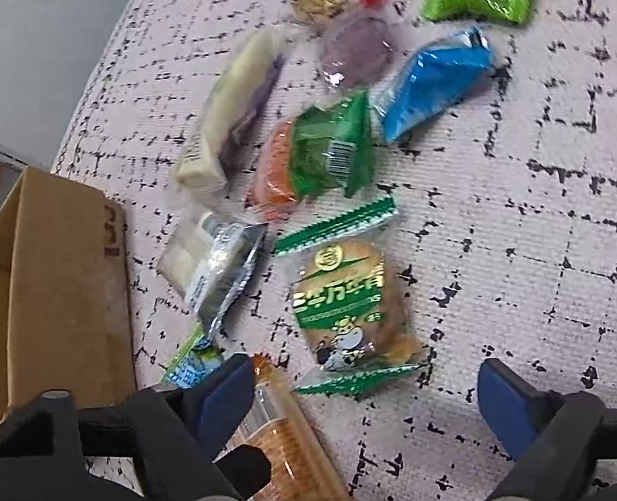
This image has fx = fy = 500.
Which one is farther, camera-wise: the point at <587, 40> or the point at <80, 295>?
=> Between the point at <587, 40> and the point at <80, 295>, the greater distance from the camera belongs to the point at <80, 295>.
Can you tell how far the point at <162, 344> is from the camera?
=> The distance between the camera and the point at <162, 344> comes out to 0.323 m.
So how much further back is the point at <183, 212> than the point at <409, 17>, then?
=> Compared with the point at <409, 17>, the point at <183, 212> is farther from the lens by 0.073 m.
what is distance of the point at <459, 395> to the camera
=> The point at <459, 395> sits 0.185 m from the camera.
